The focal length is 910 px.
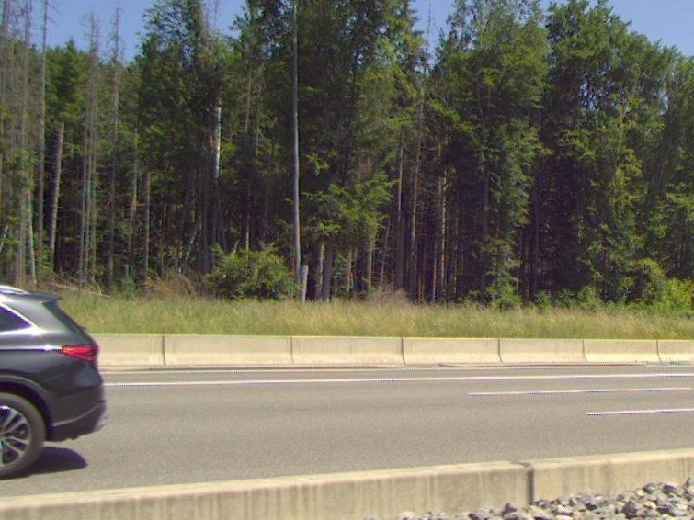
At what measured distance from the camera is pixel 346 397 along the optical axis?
15.0 meters

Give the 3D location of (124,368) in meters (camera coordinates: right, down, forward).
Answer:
(-1.99, 0.96, 8.44)

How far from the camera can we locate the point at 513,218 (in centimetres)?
6482

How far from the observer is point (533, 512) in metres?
3.45

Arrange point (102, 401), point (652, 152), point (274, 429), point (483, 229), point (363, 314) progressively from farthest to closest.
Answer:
point (652, 152) > point (483, 229) > point (363, 314) > point (274, 429) > point (102, 401)

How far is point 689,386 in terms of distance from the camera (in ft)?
59.7

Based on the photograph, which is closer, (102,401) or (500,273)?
(102,401)

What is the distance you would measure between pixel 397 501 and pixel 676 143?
7690 cm

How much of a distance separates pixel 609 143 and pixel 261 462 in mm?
64989

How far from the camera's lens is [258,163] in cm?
7203

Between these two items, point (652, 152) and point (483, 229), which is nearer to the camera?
point (483, 229)

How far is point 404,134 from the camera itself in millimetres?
78097

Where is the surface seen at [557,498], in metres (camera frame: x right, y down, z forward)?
(0.89, 0.96, 3.69)

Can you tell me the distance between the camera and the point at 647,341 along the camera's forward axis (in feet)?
103

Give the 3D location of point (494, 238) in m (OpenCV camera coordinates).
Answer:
(10.26, -1.47, 62.03)

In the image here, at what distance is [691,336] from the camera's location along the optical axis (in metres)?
32.7

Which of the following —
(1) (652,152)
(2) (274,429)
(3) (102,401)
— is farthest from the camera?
(1) (652,152)

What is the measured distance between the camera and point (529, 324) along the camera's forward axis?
3431 centimetres

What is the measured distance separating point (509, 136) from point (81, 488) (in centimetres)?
5738

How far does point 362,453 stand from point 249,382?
1.36 meters

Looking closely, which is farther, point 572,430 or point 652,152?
point 652,152

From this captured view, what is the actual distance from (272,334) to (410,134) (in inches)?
2729

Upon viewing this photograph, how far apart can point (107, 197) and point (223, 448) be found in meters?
73.5
